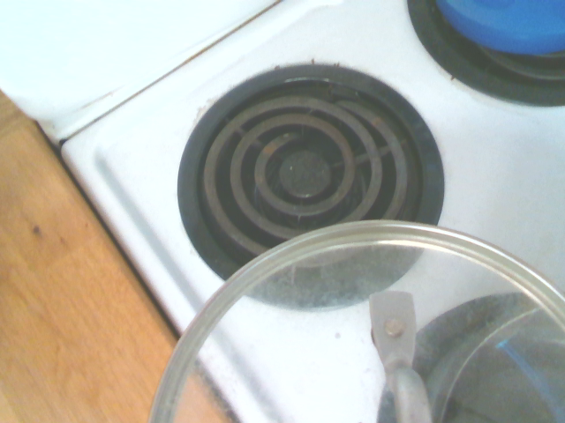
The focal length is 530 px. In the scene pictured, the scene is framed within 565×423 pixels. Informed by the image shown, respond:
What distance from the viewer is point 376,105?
1.267ft

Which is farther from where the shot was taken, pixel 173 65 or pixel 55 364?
pixel 173 65

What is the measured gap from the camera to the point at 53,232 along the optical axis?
0.359m

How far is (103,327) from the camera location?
33.8 centimetres

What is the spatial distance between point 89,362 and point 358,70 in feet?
0.882

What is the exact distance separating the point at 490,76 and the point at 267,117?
0.160m

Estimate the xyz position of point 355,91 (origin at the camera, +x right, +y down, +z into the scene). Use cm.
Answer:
(5.2, -8.4, 38.8)

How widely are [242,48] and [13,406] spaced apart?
0.286m

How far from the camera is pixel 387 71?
395 mm

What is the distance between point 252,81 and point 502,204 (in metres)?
0.194

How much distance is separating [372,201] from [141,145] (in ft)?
0.548

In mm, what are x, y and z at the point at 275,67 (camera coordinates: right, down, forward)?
(-6, -104, 399)

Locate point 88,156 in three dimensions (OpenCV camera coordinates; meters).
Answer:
(-0.138, -0.036, 0.382)

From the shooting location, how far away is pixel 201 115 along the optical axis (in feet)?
1.276

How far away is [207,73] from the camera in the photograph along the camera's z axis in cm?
40.0

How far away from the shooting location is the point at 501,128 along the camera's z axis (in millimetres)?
377

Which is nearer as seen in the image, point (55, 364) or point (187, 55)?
point (55, 364)

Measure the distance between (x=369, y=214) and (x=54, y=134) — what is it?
230 millimetres

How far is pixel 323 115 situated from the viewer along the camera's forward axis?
0.381 metres

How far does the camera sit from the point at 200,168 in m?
0.372
